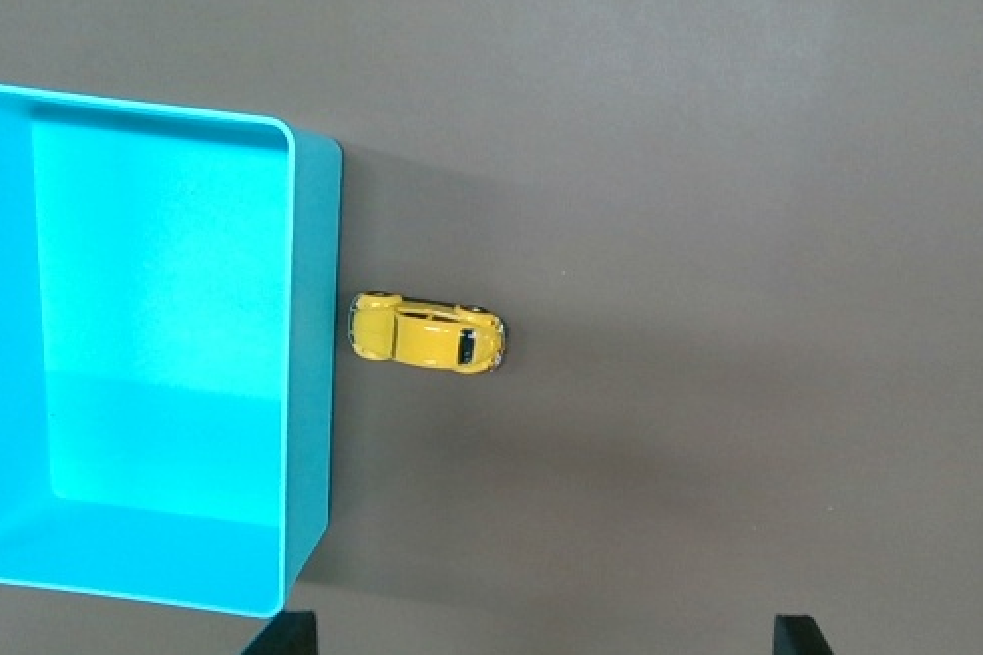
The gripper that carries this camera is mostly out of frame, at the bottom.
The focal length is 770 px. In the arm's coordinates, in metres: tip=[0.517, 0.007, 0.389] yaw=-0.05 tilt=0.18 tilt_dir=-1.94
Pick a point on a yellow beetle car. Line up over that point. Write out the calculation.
Yellow beetle car: at (434, 335)
Spot straight below the gripper: (613, 283)
Offset right in the picture ≈ -0.121 m
Offset up in the picture ≈ -0.027 m
Picture right, in the arm's axes = (cos(yaw), sin(yaw)) = (cos(-0.05), sin(-0.05)) = (0.999, -0.050)
Picture up, in the arm's axes = (-sin(yaw), cos(yaw)) = (0.050, 0.999)
Move = offset right · picture right + offset up · picture up = -0.121 · (0.999, -0.050) + (-0.027) · (0.050, 0.999) = (-0.122, -0.021) m
New position = tip + move = (0.517, 0.007) + (-0.122, -0.021) = (0.395, -0.014) m
Length of the move = √((-0.122)² + (-0.021)²) = 0.124 m
Lined up already (within 0.02 m)? 0.124 ≥ 0.02, so no
